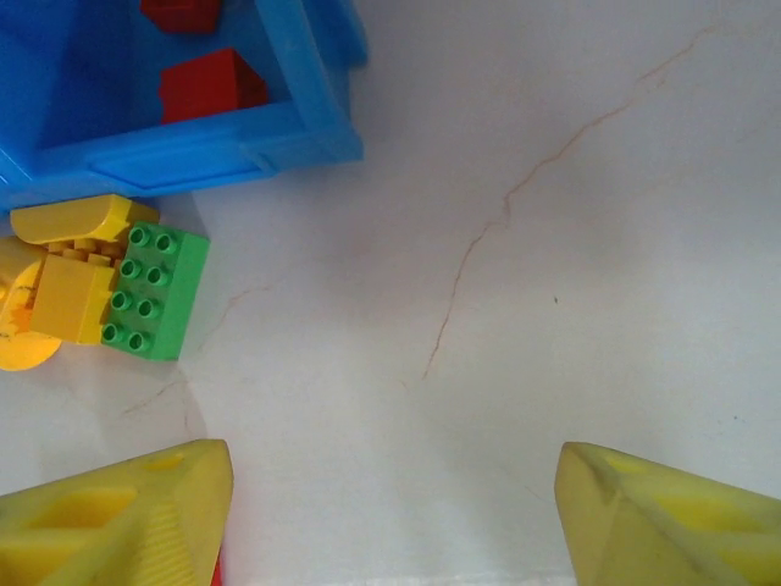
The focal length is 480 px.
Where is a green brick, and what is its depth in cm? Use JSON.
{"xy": [153, 293], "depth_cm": 22.8}
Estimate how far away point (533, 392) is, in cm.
20.0
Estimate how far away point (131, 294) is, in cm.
23.1
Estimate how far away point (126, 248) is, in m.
0.251
